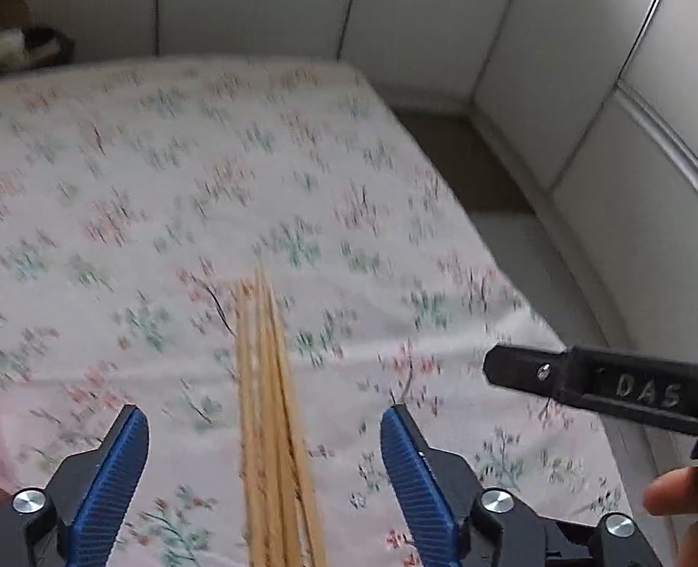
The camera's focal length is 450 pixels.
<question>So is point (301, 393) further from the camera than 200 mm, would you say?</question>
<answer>yes</answer>
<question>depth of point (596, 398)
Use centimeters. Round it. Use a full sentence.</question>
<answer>From the viewpoint of this photo, point (596, 398) is 13 cm away.</answer>
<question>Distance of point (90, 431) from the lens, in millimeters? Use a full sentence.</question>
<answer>In this image, the depth of point (90, 431) is roughly 212 mm.</answer>
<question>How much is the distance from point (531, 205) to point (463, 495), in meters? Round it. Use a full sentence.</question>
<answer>The segment joining point (531, 205) and point (463, 495) has a length of 1.06 m.</answer>
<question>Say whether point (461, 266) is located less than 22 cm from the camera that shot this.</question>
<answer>no</answer>
